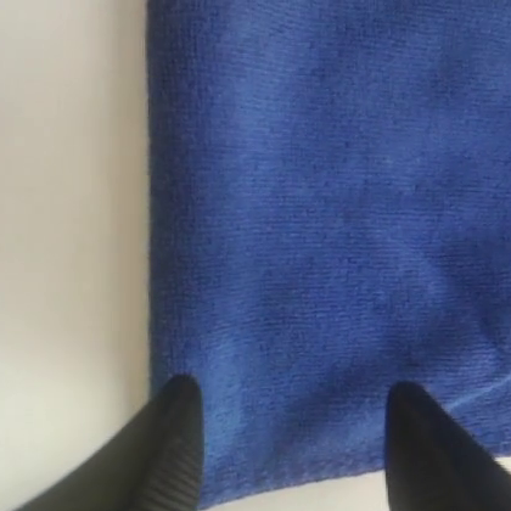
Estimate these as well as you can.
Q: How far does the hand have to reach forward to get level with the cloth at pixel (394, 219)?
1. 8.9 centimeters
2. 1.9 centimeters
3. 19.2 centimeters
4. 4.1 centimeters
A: 4. 4.1 centimeters
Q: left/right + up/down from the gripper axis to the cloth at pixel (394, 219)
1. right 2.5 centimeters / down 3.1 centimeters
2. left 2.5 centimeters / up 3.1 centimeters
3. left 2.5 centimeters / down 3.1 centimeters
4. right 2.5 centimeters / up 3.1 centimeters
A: 4. right 2.5 centimeters / up 3.1 centimeters
